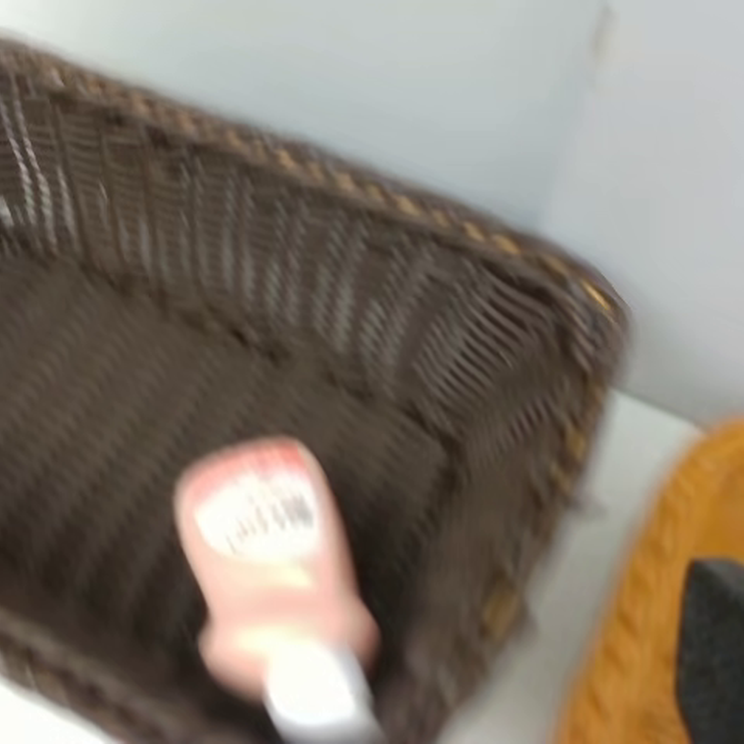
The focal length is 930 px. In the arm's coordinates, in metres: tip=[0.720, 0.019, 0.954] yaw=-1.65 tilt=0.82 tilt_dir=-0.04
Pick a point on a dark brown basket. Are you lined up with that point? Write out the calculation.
Dark brown basket: at (113, 250)
Where the gripper would land if lowered straight down: (334, 740)
Error right in the picture ≈ -0.093 m
Error up in the picture ≈ 0.201 m
Picture right, in the arm's axes = (cos(yaw), sin(yaw)) = (cos(-1.65), sin(-1.65)) = (-0.079, -0.997)
Picture up, in the arm's axes = (-sin(yaw), cos(yaw)) = (0.997, -0.079)
Move = error right * picture right + error up * picture up = -0.093 * (-0.079, -0.997) + 0.201 * (0.997, -0.079) = (0.208, 0.077) m
New position = tip + move = (0.720, 0.019) + (0.208, 0.077) = (0.928, 0.096) m
Distance to move = sqrt(0.208^2 + 0.077^2) = 0.222 m
Lined up (within 0.02 m)? 0.222 >= 0.02, so no
